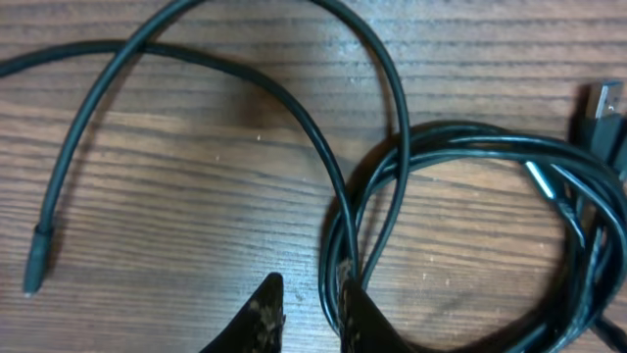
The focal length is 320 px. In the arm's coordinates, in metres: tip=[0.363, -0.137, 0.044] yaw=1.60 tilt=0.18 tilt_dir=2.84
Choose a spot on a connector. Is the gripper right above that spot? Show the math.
Connector: at (42, 236)
Going straight down, the gripper lands at: (306, 220)
Error right in the image ≈ -0.106 m
Error up in the image ≈ 0.000 m
Image right, in the arm's axes = (cos(yaw), sin(yaw)) = (cos(1.60), sin(1.60)) = (-0.029, 1.000)
Image up, in the arm's axes = (-sin(yaw), cos(yaw)) = (-1.000, -0.029)
Move = error right * image right + error up * image up = -0.106 * (-0.029, 1.000) + 0.000 * (-1.000, -0.029) = (0.003, -0.106) m
New position = tip + move = (0.363, -0.137) + (0.003, -0.106) = (0.366, -0.243) m
Length of the move = sqrt(0.003^2 + (-0.106)^2) = 0.106 m
Lined up (within 0.02 m)? 0.106 >= 0.02, so no
